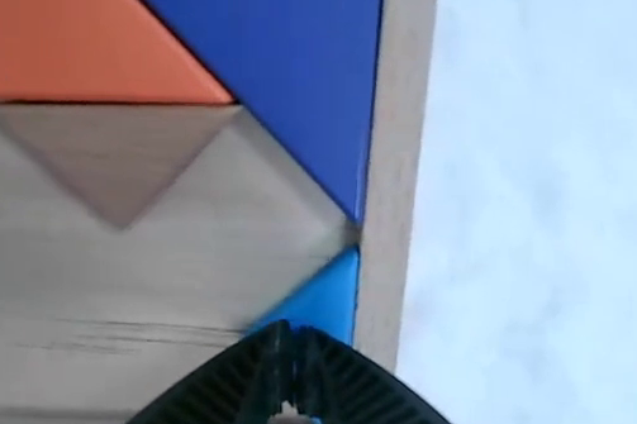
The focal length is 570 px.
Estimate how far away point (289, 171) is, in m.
0.119
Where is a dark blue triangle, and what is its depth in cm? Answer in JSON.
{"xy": [270, 46], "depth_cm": 10.3}
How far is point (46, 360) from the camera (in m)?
0.136
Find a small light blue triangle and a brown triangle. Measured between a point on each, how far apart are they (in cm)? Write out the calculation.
Small light blue triangle: pixel (329, 293), depth ≈ 12.3 cm
Brown triangle: pixel (113, 158), depth ≈ 11.5 cm
Difference across the image ≈ 5.1 cm
Depth difference = 12.3 - 11.5 = 0.8 cm
Straight-line distance = sqrt(difference across the image^2 + depth difference^2) = sqrt(5.1^2 + 0.8^2) = 5.2 cm
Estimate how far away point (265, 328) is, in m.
0.126
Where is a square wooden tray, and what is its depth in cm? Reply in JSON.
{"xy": [399, 146], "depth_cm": 11.0}
